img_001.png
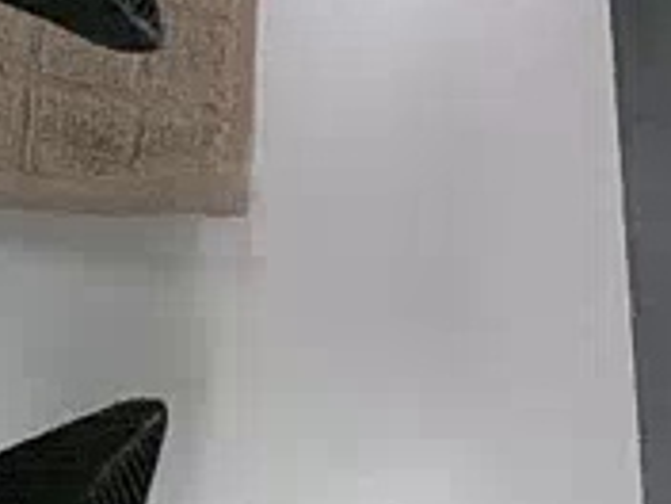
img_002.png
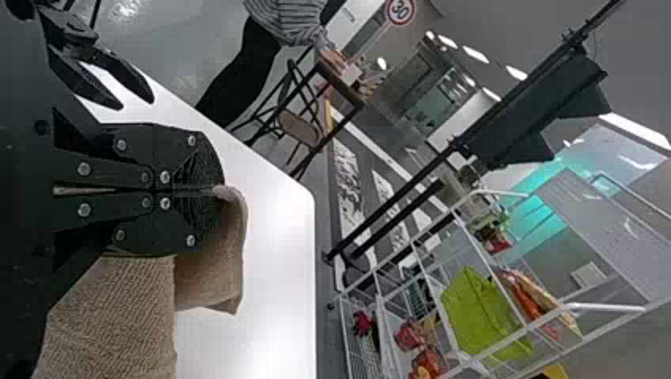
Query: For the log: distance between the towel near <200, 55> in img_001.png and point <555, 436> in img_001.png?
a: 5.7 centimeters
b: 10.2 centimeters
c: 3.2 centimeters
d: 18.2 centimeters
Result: d
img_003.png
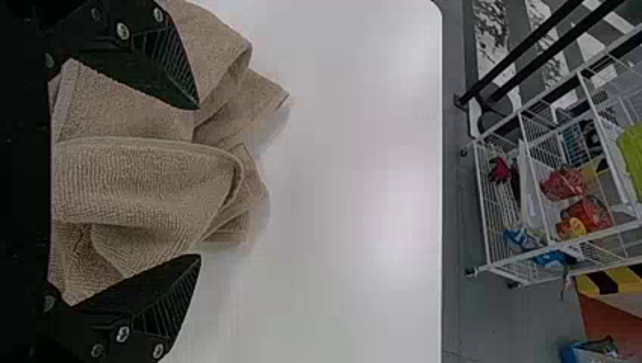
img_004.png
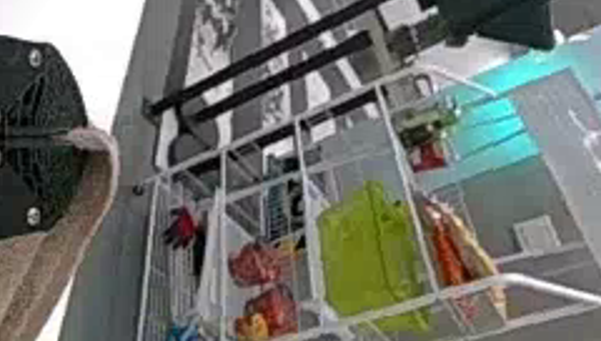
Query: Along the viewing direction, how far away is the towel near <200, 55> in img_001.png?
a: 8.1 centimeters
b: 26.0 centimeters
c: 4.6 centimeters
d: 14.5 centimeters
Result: b
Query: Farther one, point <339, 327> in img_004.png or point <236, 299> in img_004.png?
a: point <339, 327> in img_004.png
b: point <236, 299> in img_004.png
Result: b
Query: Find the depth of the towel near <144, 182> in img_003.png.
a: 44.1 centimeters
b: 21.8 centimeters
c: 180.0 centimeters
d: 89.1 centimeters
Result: b
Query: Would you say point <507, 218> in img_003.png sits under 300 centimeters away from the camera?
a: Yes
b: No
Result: a
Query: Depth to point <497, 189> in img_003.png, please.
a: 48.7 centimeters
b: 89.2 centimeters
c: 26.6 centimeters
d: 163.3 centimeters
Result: d
